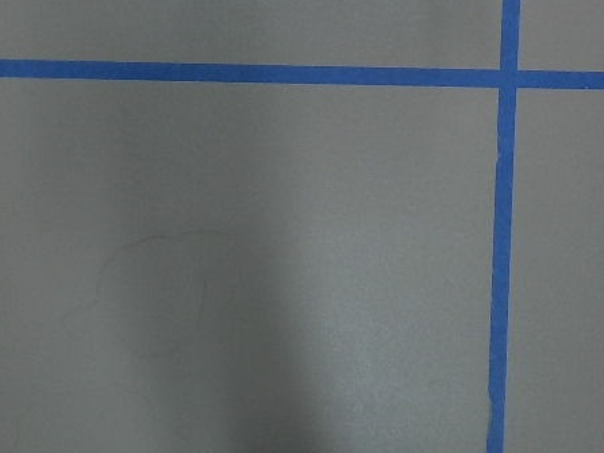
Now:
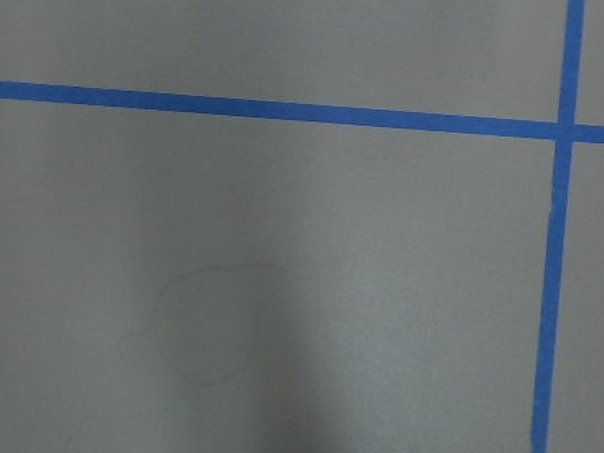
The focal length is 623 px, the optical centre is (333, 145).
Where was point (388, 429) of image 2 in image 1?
[343, 391]
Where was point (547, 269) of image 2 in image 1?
[497, 220]
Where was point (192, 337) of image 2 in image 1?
[138, 308]
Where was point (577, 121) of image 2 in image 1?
[520, 66]
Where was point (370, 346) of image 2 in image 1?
[321, 308]
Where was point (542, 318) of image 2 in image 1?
[494, 270]
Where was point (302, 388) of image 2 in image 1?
[253, 354]
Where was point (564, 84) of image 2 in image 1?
[505, 29]
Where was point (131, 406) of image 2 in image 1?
[80, 381]
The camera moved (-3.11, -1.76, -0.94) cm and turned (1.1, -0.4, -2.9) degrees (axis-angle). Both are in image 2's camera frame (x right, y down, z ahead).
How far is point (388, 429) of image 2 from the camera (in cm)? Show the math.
Same point in image 1: (343, 391)
Lens distortion: small
With the camera's turn undone = (343, 391) rotated by (-1.1, 0.4, 2.9) degrees = (335, 405)
Parallax in x = 335 - 388 = -53 px
Pixels from centre = 335 - 333 = 2 px
Depth = (focal length * move right - pixels from centre * move ahead) / parallax = (623 * (-3.11) - 2 * (-0.94)) / (-53) = (-1937.53 - (-1.88)) / (-53) = -1935.65 / (-53) = 36.5 cm
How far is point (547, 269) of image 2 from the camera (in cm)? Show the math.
Same point in image 1: (497, 220)
Lens distortion: small
With the camera's turn undone = (497, 220) rotated by (-1.1, 0.4, 2.9) degrees = (498, 241)
Parallax in x = 498 - 547 = -49 px
Pixels from centre = 498 - 333 = 165 px
Depth = (focal length * move right - pixels from centre * move ahead) / parallax = (623 * (-3.11) - 165 * (-0.94)) / (-49) = (-1937.53 - (-155.1)) / (-49) = -1782.43 / (-49) = 36.4 cm
